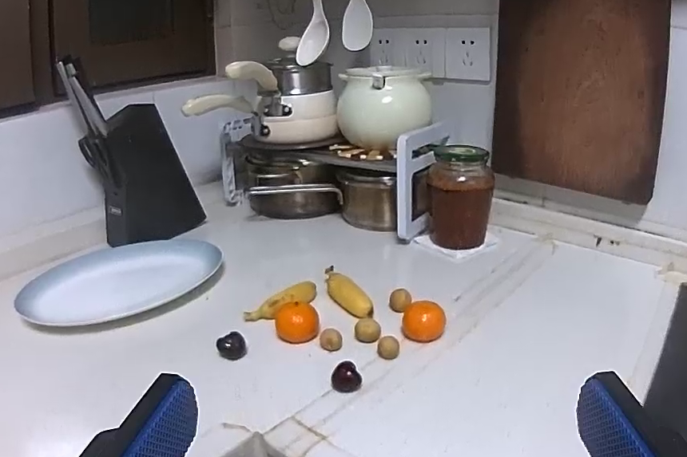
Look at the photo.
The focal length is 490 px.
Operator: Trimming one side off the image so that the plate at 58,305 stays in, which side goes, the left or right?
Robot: right
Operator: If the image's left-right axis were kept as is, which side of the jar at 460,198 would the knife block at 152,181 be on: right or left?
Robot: left
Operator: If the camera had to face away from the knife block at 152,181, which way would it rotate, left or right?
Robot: right
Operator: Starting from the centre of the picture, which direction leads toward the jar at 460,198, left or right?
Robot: right
